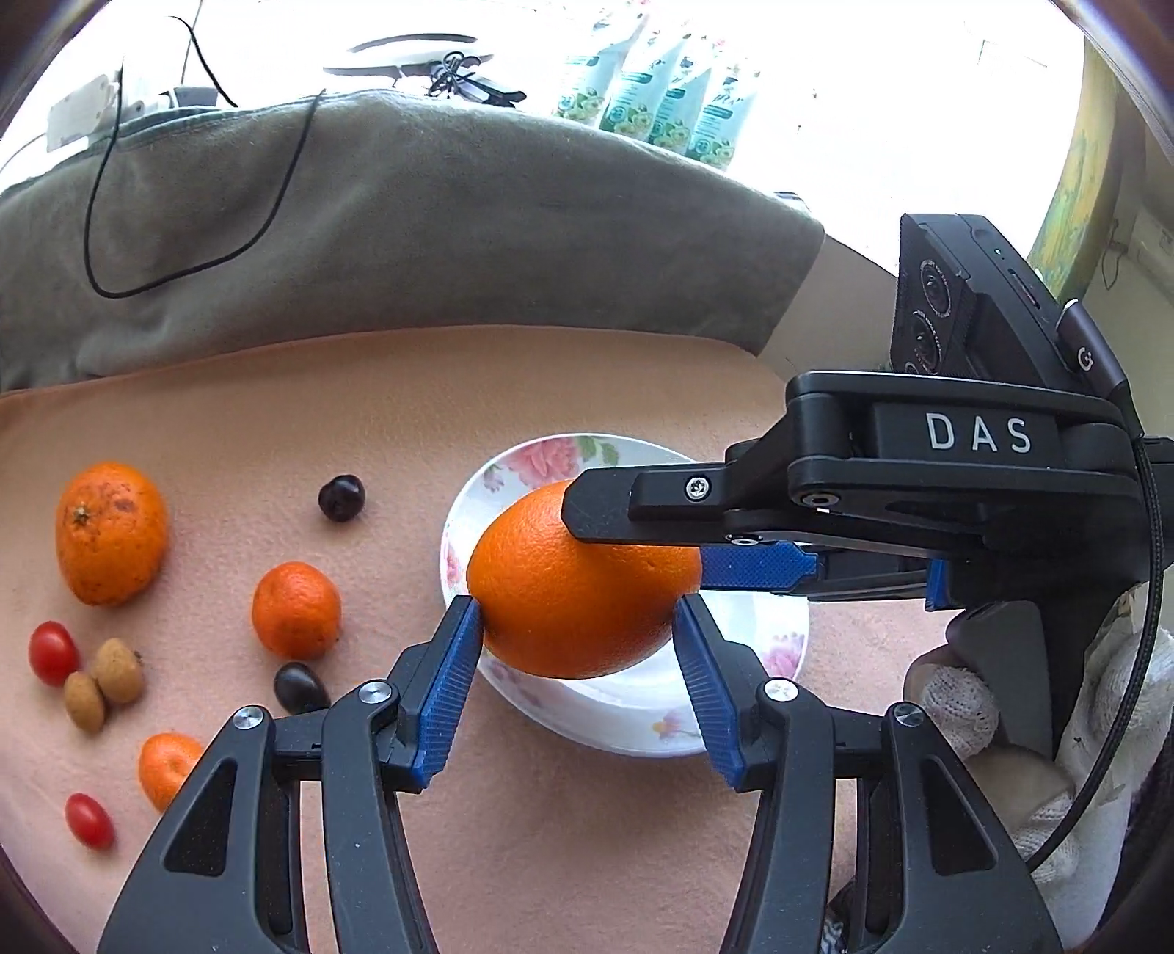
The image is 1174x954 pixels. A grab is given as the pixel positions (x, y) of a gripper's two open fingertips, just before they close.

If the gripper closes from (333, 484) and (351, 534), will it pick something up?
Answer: Yes

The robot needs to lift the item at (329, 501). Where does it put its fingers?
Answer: [[305, 531], [381, 483]]

